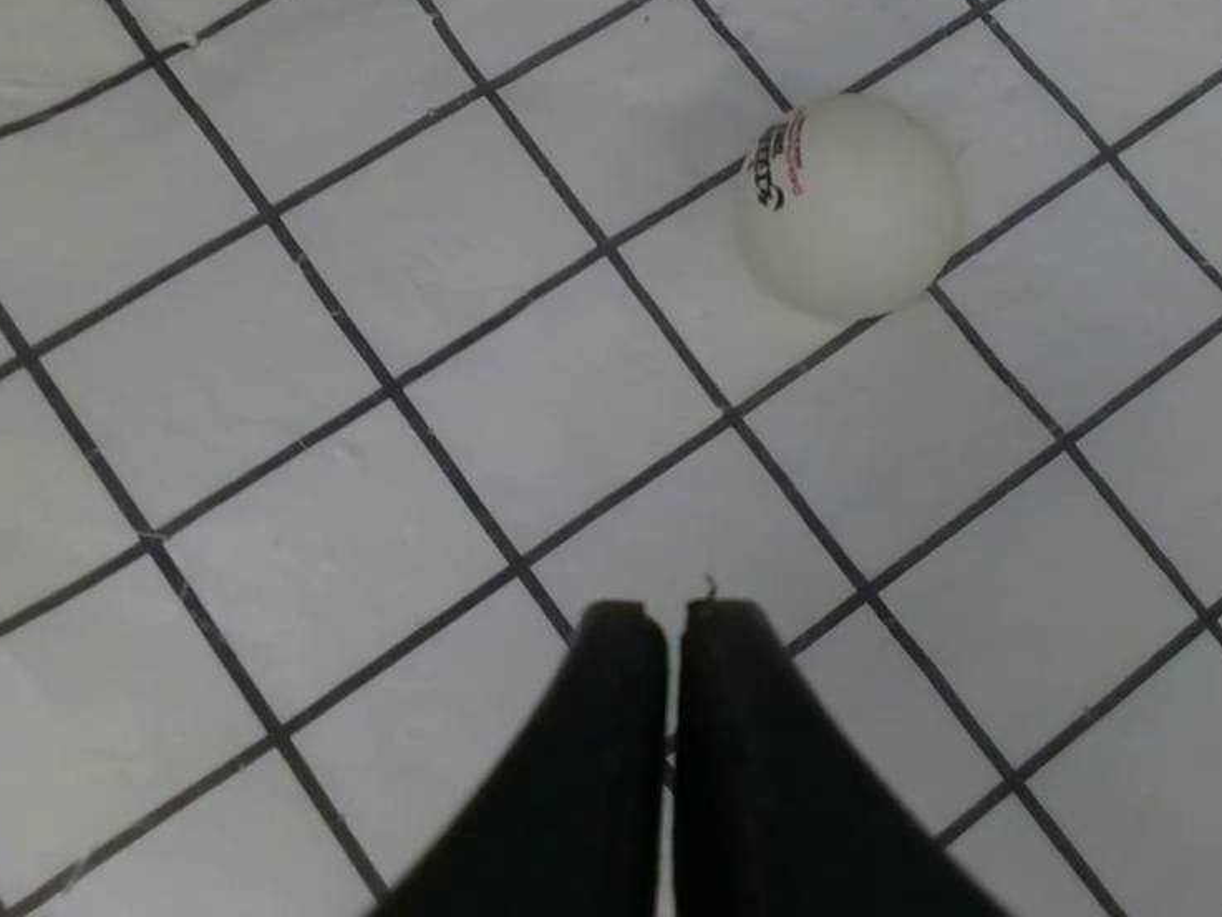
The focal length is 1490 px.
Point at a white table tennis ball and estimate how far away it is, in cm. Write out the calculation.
Position in the image: (846, 189)
Edge pixels: (783, 300), (910, 118)
Size in the image = sqrt((910 - 783)^2 + (300 - 118)^2) = 222 px
Physical size: about 3.9 cm
Distance = focal length * physical size / size in the image = 1490 * 3.9 / 222 = 26.2 cm
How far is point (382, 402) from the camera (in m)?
0.27
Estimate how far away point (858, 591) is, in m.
0.27
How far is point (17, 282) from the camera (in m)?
0.27
